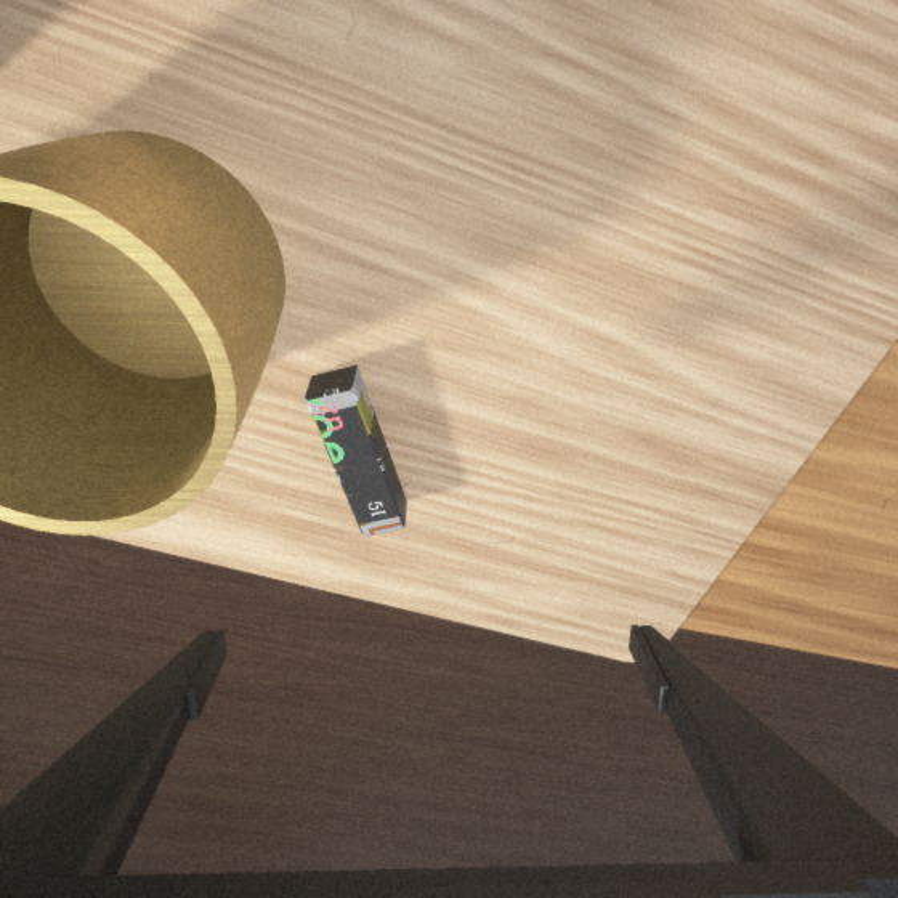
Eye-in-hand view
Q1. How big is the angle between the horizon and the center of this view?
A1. around 57 degrees

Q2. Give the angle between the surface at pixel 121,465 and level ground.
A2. around 89 degrees

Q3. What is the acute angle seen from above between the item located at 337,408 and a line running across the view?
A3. around 76 degrees

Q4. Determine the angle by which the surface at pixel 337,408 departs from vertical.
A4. around 90 degrees

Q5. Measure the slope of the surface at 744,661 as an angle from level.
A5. around 0 degrees

